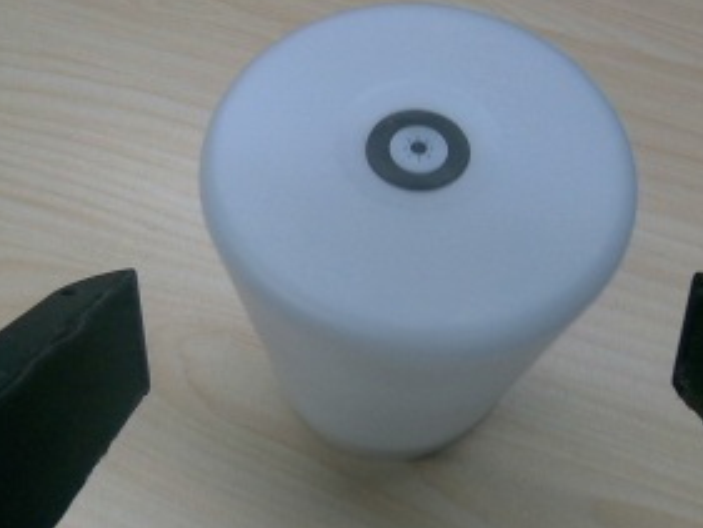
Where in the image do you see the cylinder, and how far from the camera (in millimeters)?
(414, 218), 93 millimeters

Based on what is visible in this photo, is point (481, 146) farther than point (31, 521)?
Yes

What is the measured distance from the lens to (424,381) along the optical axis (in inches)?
3.96

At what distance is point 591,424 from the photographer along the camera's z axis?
19.5 cm

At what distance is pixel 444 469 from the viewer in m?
0.189

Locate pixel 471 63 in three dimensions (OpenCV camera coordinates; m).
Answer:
(0.024, -0.040, 0.107)

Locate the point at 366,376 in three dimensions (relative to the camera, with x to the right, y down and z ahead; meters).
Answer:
(0.003, 0.021, 0.102)

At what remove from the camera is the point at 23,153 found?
9.93 inches

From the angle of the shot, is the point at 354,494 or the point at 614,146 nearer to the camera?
the point at 614,146

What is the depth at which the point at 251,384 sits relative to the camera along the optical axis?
0.203 meters

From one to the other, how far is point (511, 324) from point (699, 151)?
0.718ft

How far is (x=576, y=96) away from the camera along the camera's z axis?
0.341 feet

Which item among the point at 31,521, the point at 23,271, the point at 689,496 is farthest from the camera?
the point at 23,271

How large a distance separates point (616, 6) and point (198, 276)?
0.265 meters

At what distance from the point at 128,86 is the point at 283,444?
19.2 cm

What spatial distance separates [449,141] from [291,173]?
0.096ft

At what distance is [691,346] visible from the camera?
0.081 m

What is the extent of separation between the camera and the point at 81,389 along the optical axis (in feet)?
0.233
